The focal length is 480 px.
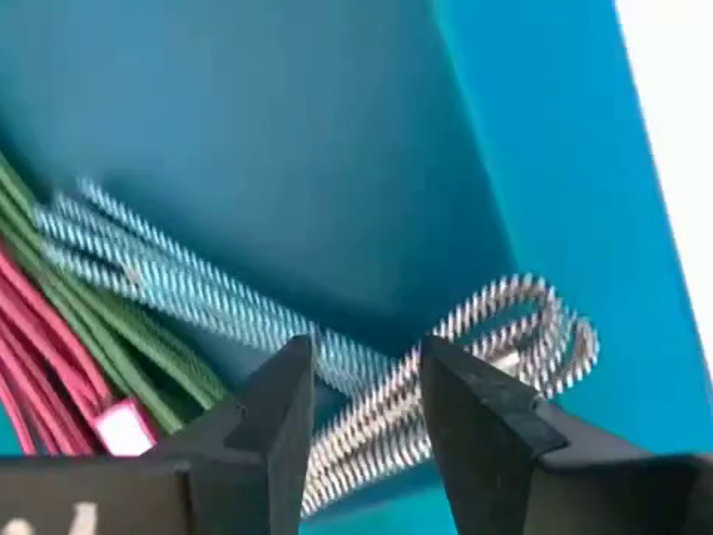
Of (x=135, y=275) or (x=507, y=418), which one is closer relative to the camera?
(x=507, y=418)

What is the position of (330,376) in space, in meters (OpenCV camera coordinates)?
(-0.008, 0.032, 0.143)

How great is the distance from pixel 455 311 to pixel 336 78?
7.3 centimetres

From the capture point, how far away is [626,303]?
0.480ft

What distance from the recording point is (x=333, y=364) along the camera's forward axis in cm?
14.2

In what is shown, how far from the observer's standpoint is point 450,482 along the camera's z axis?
9.0 cm

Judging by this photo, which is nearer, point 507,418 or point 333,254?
point 507,418

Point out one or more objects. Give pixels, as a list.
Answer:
- green cable (79,318)
- teal cable (183,290)
- grey braided cable (508,342)

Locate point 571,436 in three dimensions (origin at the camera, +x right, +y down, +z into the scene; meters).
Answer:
(0.028, 0.022, 0.065)

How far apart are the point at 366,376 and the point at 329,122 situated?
0.243 ft

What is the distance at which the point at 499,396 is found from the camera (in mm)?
77

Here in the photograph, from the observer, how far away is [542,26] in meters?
0.13

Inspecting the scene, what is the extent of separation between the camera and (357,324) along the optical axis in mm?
150

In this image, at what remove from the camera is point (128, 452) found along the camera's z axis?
139 millimetres

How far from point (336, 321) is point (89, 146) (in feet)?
0.30

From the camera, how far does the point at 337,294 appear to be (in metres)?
0.15

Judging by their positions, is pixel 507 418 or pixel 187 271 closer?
pixel 507 418

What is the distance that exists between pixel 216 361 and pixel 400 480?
0.07 m
